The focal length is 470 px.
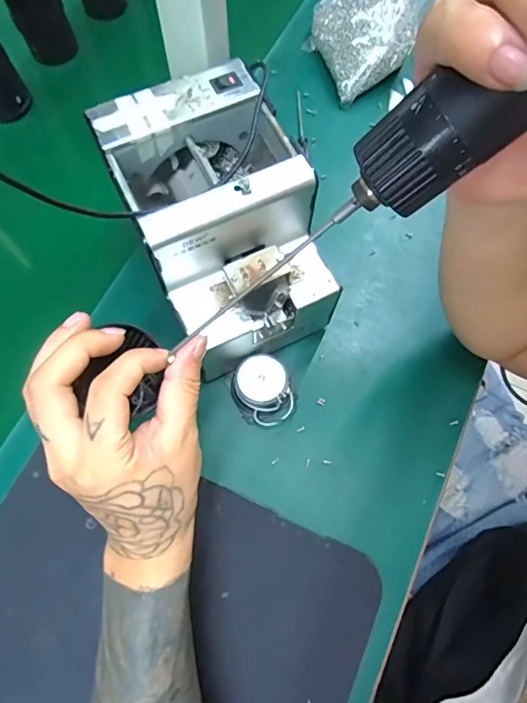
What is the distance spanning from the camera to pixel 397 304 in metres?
0.445

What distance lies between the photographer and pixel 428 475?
15.47 inches

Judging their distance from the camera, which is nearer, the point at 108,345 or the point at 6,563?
the point at 108,345

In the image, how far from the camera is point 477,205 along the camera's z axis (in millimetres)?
203

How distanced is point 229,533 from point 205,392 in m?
0.117

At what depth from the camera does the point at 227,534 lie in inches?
14.60

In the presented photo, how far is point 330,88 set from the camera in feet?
1.740

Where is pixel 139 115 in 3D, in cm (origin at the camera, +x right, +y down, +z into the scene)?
(-8.7, -16.5, 32.9)

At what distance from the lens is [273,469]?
392 millimetres

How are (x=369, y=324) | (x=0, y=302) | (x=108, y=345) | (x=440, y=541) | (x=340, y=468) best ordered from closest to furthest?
1. (x=108, y=345)
2. (x=340, y=468)
3. (x=369, y=324)
4. (x=440, y=541)
5. (x=0, y=302)

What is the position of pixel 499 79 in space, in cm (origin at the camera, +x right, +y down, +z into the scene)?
(6.6, -7.7, 13.2)

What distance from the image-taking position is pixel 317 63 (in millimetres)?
549

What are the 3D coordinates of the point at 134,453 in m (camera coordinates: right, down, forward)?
(-0.063, 0.050, 0.230)

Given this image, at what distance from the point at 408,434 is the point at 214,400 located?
0.171 meters

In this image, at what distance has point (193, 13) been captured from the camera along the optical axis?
334mm

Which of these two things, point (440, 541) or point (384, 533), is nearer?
point (384, 533)

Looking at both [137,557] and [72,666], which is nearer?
[137,557]

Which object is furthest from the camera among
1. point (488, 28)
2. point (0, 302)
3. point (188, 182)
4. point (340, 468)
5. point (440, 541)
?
point (0, 302)

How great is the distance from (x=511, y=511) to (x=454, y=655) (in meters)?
0.193

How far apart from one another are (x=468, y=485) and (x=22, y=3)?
724 millimetres

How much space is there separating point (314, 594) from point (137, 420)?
214mm

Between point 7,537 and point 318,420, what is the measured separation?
27.0cm

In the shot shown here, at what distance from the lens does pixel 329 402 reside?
0.415 m
